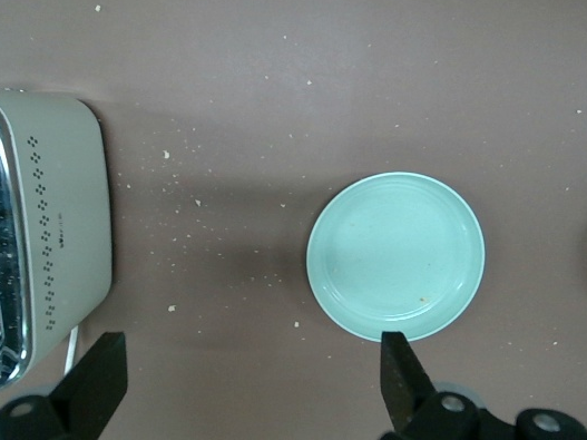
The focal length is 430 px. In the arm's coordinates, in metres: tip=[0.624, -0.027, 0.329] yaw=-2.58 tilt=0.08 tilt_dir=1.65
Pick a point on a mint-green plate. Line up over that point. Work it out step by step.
Mint-green plate: pixel (394, 256)
Going straight down, the gripper lands at: (283, 185)
Offset right in the image ≈ 0.127 m
Offset up in the image ≈ -0.086 m
Image right, in the arm's axes = (cos(yaw), sin(yaw)) = (cos(-2.58), sin(-2.58)) = (-0.846, -0.533)
Image up, in the arm's axes = (-sin(yaw), cos(yaw)) = (0.533, -0.846)
Move = offset right × image right + offset up × image up = 0.127 × (-0.846, -0.533) + (-0.086) × (0.533, -0.846) = (-0.153, 0.005) m
Target = tip + move = (0.624, -0.027) + (-0.153, 0.005) = (0.471, -0.022) m
Length of the move = √((-0.153)² + 0.005²) = 0.153 m
Lined up already (within 0.02 m)? 0.153 ≥ 0.02, so no
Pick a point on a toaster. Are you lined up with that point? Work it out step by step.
Toaster: pixel (11, 240)
Going straight down, the gripper lands at: (283, 185)
Offset right in the image ≈ -0.200 m
Offset up in the image ≈ -0.006 m
Image right, in the arm's axes = (cos(yaw), sin(yaw)) = (cos(-2.58), sin(-2.58)) = (-0.846, -0.533)
Image up, in the arm's axes = (-sin(yaw), cos(yaw)) = (0.533, -0.846)
Move = offset right × image right + offset up × image up = -0.200 × (-0.846, -0.533) + (-0.006) × (0.533, -0.846) = (0.166, 0.112) m
Target = tip + move = (0.624, -0.027) + (0.166, 0.112) = (0.790, 0.085) m
Length of the move = √(0.166² + 0.112²) = 0.200 m
Lined up (within 0.02 m)? 0.200 ≥ 0.02, so no
